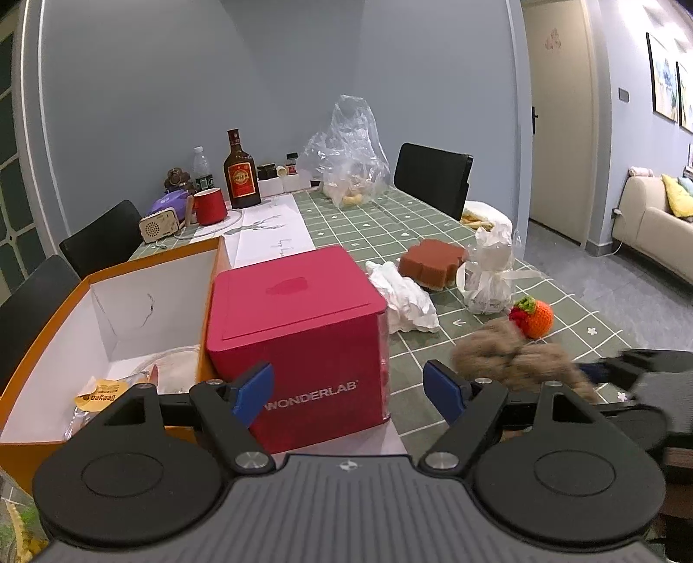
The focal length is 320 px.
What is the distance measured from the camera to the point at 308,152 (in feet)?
2.70

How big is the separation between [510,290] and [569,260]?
2.15 m

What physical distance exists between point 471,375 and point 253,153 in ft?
3.54

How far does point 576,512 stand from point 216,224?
3.039ft

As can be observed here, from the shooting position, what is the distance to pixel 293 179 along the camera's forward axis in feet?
3.44

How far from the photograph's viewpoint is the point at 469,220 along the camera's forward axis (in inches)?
41.93

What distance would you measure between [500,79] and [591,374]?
1.49 m

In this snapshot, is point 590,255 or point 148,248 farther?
point 590,255

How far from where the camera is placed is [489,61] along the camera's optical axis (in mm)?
1076

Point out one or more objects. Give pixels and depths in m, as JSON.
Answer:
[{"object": "table", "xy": [390, 225], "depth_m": 0.673}, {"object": "crumpled tissue", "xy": [407, 299], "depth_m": 0.345}, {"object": "cube box", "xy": [299, 342], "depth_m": 0.193}, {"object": "knitted fruit", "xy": [535, 318], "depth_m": 0.305}, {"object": "open box", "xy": [108, 303], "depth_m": 0.360}]

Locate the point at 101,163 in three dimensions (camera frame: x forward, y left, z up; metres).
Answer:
(0.876, 0.917, 0.471)

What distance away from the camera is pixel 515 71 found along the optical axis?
1.12 metres

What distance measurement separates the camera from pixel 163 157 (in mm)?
955

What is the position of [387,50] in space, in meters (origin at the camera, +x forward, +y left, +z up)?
(0.981, -0.150, 0.909)

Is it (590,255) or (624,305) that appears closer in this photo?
(624,305)

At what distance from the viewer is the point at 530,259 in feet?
6.58

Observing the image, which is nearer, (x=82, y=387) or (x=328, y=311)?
(x=328, y=311)

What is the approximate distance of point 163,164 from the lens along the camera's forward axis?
966 mm
